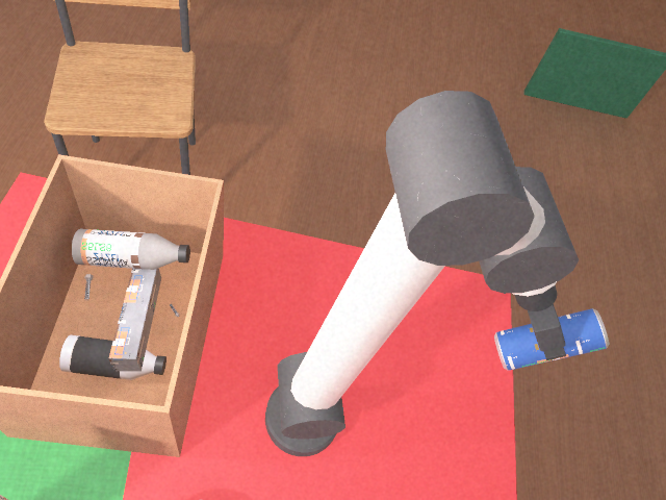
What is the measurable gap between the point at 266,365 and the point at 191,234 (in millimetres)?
272

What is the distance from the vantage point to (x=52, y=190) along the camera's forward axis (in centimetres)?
86.1

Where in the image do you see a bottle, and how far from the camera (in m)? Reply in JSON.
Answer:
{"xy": [126, 249], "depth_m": 0.903}

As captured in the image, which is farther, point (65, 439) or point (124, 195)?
point (124, 195)

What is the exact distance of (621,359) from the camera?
2.099 meters

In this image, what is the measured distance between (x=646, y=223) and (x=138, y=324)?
2.350 metres

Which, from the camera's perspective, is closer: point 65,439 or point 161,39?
point 65,439

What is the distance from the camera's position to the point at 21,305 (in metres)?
0.811

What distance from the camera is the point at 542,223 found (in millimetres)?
554

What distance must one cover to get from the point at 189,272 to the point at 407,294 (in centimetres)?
62.3

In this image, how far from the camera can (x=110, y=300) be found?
994mm

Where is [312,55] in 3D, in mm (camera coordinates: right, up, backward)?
(-101, 954, -2783)

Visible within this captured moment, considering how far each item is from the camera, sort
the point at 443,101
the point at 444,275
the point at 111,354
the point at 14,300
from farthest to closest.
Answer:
the point at 444,275 > the point at 111,354 > the point at 14,300 > the point at 443,101

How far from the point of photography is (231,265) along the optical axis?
1077 mm

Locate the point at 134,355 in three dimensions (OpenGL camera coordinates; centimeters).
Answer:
(-29.7, -15.8, -84.0)

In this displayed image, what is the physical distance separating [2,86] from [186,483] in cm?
216.4

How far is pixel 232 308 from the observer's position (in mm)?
1027

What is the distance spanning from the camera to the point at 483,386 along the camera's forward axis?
1023 mm

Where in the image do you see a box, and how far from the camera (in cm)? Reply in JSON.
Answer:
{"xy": [135, 321], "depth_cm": 87.9}
